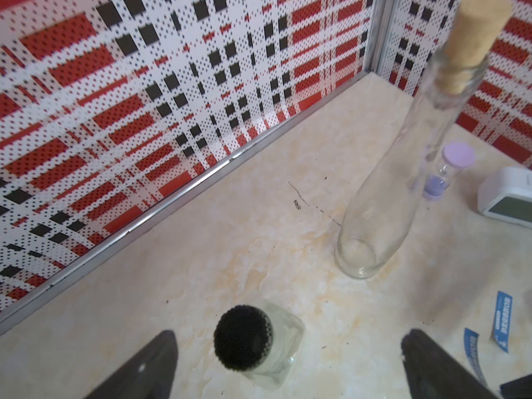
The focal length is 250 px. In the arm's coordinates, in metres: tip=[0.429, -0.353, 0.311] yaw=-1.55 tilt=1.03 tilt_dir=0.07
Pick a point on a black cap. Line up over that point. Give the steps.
Black cap: pixel (242, 341)
Going straight down, the gripper lands at: (307, 362)
Error right in the picture ≈ -0.025 m
Error up in the picture ≈ 0.004 m
Picture right, in the arm's axes = (cos(yaw), sin(yaw)) = (cos(-1.55), sin(-1.55)) = (0.021, -1.000)
Picture up, in the arm's axes = (-sin(yaw), cos(yaw)) = (1.000, 0.021)
Move = error right × picture right + error up × picture up = -0.025 × (0.021, -1.000) + 0.004 × (1.000, 0.021) = (0.003, 0.025) m
New position = tip + move = (0.429, -0.353) + (0.003, 0.025) = (0.432, -0.328) m
Distance to move = √(0.003² + 0.025²) = 0.025 m
Lined up already (within 0.02 m)? 0.025 ≥ 0.02, so no
